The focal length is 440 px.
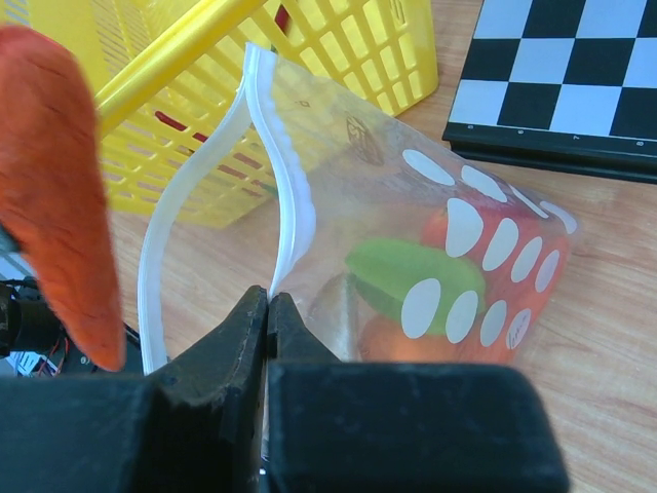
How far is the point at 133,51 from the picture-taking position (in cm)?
49.9

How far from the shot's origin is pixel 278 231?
441 mm

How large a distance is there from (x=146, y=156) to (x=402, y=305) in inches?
8.25

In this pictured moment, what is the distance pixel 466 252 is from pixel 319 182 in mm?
98

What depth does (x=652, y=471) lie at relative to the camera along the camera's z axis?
29.5 centimetres

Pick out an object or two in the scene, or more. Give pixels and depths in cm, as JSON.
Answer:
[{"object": "orange", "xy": [390, 340], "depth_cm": 18.6}, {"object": "carrot", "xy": [31, 175], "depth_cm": 10.7}, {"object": "red tomato", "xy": [437, 228], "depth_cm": 20.5}, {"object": "green pepper", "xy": [400, 277], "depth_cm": 18.6}]

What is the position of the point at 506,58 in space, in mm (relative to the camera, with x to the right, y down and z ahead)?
(135, -144, 348)

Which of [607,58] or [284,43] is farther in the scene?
[607,58]

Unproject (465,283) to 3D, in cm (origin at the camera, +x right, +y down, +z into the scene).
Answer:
(6.7, 1.8, 22.4)

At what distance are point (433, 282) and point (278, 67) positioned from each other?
0.114 metres

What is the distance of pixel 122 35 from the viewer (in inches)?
19.47

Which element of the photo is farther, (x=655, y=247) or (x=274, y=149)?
(x=655, y=247)

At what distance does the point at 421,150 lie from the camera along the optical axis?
0.740 feet

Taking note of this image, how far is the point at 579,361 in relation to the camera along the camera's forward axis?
322 mm

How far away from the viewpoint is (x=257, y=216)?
0.454 metres

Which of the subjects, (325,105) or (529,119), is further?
(529,119)

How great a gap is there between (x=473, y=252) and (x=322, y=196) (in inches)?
4.08

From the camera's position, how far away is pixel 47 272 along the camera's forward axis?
0.134 meters
